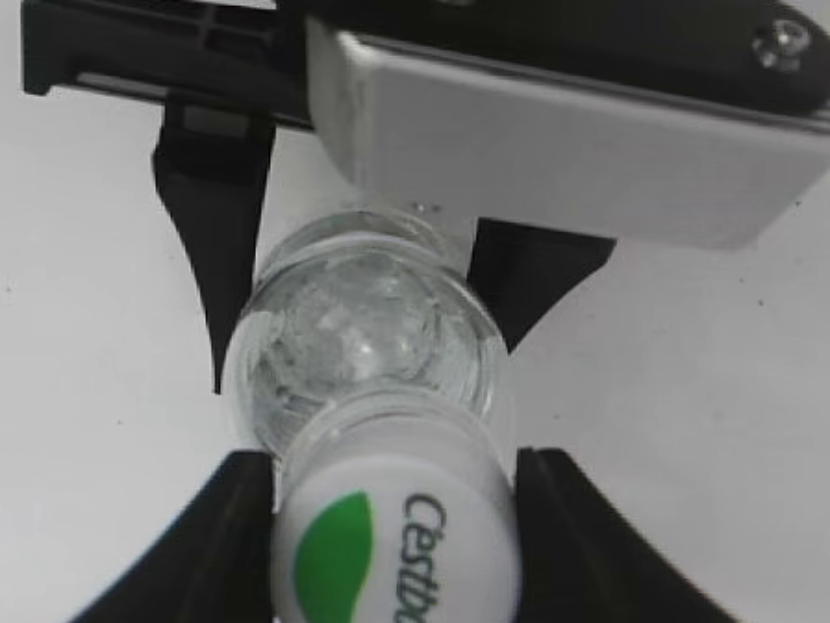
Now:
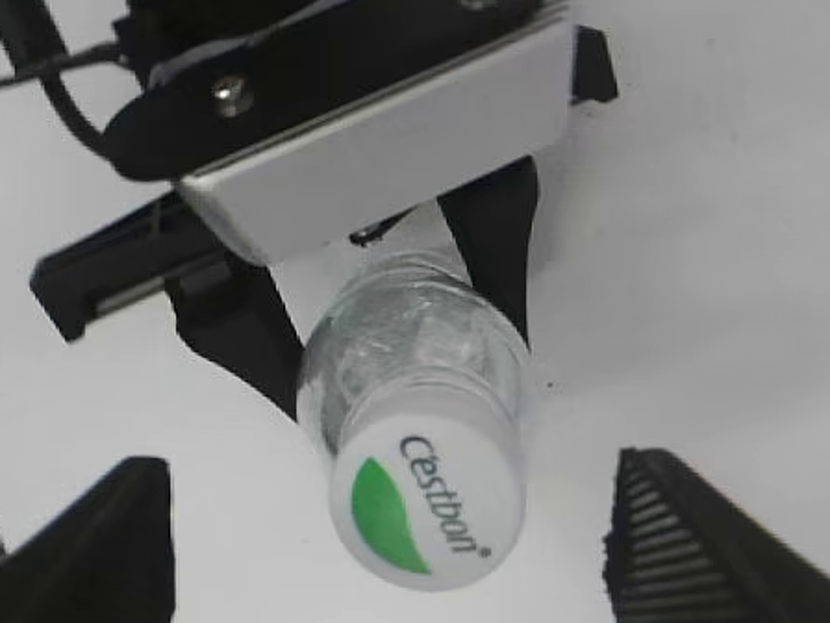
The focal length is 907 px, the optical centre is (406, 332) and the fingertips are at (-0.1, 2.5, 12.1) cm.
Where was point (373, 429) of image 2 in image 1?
[383, 459]
